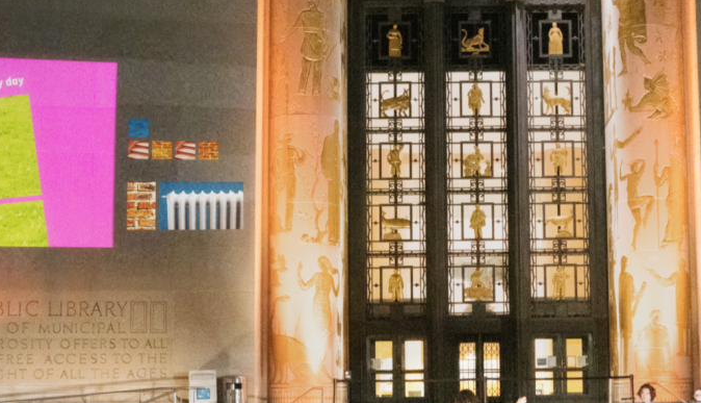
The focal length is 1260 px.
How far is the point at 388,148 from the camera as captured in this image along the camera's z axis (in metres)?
25.6

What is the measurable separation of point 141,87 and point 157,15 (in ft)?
4.65

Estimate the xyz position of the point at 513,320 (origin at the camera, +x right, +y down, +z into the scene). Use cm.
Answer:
(327, 238, 2504)

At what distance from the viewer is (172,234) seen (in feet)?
77.7

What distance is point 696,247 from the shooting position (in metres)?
23.4

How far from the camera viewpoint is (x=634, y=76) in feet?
77.5

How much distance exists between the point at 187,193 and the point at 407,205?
14.6 feet

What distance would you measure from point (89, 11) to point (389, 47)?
5.87m

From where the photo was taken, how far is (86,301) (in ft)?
76.7

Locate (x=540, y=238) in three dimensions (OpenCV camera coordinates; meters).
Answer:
(3.82, 0.75, 25.06)

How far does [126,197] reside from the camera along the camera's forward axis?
2369cm

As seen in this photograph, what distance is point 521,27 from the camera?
83.6ft

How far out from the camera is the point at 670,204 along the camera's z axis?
23144 millimetres

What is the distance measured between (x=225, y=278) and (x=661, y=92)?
892 cm

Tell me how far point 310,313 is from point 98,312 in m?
3.83

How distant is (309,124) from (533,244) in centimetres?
509

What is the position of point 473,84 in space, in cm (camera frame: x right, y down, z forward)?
(252, -237, 2555)

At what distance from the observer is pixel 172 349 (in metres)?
23.5
